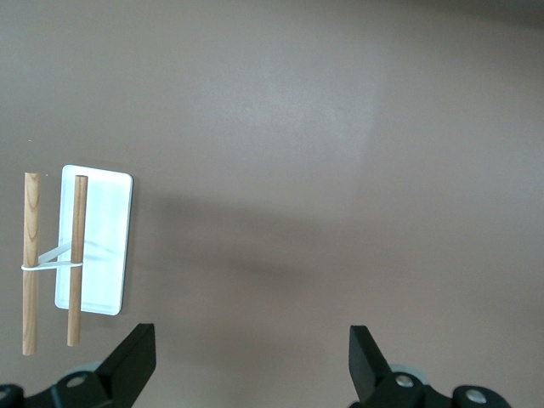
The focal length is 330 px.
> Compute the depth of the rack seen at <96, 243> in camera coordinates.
That's 53.3 cm.
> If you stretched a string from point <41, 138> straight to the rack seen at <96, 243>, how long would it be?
approx 18.4 cm
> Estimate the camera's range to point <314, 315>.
Around 56.7 cm.
